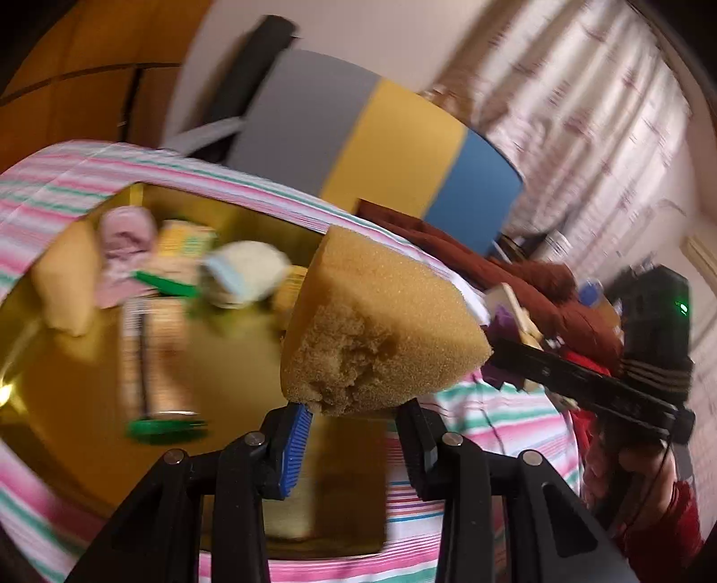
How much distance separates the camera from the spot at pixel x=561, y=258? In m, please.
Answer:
Around 1.096 m.
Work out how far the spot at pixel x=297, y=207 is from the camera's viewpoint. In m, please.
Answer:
0.406 m or so.
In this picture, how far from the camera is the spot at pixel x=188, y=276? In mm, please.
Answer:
198 mm or so.
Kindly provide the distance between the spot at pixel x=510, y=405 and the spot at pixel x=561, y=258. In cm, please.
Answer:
About 122.0 cm.
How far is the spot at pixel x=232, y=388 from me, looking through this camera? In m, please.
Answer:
Approximately 0.180 m.
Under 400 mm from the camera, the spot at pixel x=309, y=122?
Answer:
no
